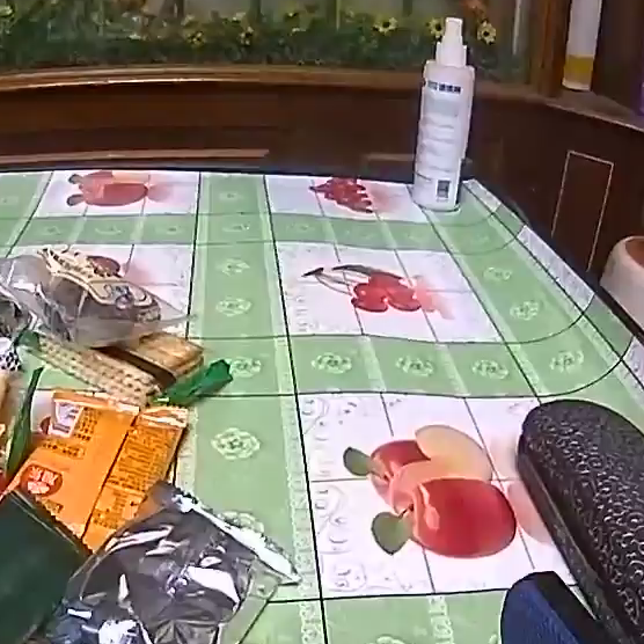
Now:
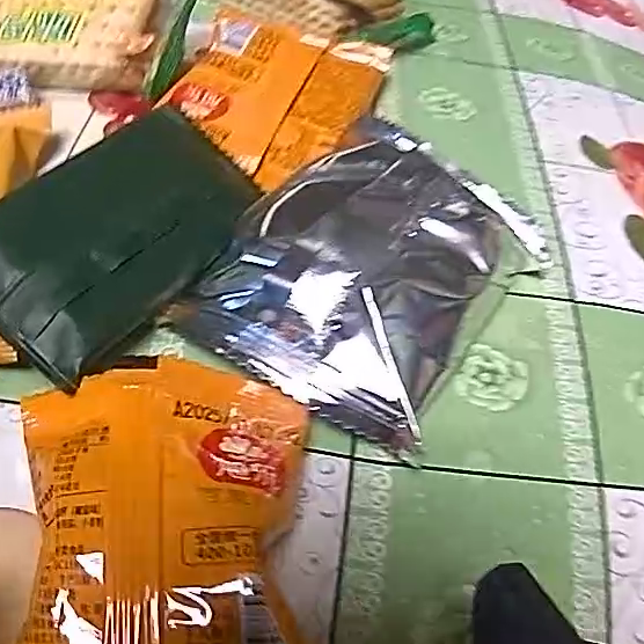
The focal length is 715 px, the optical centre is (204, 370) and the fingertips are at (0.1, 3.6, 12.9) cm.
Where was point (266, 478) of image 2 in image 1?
out of view
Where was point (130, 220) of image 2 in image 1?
out of view
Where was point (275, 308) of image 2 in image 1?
out of view
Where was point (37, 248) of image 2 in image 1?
out of view
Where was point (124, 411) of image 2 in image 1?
out of view
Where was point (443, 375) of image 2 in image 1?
out of view
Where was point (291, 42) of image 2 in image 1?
[108, 416]
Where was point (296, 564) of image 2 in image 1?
out of view
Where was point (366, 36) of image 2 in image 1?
[168, 397]
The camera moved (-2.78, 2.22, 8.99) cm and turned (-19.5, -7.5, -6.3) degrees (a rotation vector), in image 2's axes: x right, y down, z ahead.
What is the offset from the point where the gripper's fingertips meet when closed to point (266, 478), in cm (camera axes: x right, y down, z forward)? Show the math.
Match in image 1: out of view, so can't triangulate
Estimated depth ≈ 13.2 cm
Right of the camera = (x − centre x) × depth / focal length = (266 − 204) × 13.2 / 715 = 1.1 cm
Down from the camera = (y − centre y) × depth / focal length = (478 − 370) × 13.2 / 715 = 2.0 cm
Offset = (right, down, depth) − fingertips = (1.1, 2.0, 13.2) − (0.1, 3.6, 12.9) = (1.0, -1.6, 0.3) cm
Would closing now pinch that exact spot? maybe
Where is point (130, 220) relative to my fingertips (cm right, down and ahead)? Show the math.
Match in image 1: out of view, so can't triangulate
Estimated depth ≈ 17.3 cm
Right of the camera = (x − centre x) × depth / focal length = (130 − 204) × 17.3 / 715 = -1.8 cm
Down from the camera = (y − centre y) × depth / focal length = (220 − 370) × 17.3 / 715 = -3.6 cm
Offset = (right, down, depth) − fingertips = (-1.8, -3.6, 17.3) − (0.1, 3.6, 12.9) = (-1.9, -7.2, 4.4) cm
Would closing now pinch that exact spot? no
